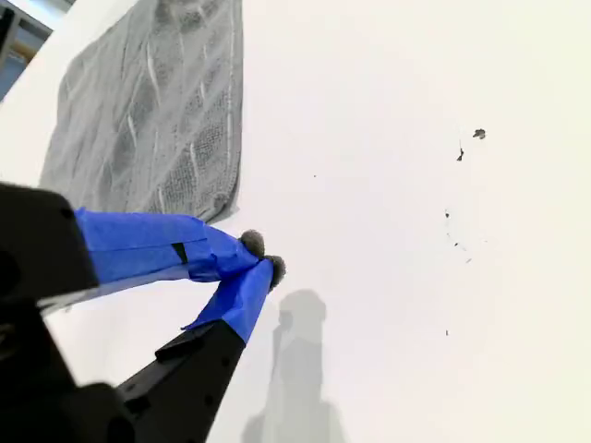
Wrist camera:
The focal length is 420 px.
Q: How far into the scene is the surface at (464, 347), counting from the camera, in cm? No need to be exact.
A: Its depth is about 11cm.
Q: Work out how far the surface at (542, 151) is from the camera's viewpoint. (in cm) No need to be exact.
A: About 11cm.
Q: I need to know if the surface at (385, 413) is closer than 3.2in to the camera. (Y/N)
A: N.
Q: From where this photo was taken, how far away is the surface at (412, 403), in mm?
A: Maybe 118mm.
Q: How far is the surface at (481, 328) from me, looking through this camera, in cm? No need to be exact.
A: Estimated at 11cm.
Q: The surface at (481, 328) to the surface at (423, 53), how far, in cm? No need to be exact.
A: About 10cm, straight-line.
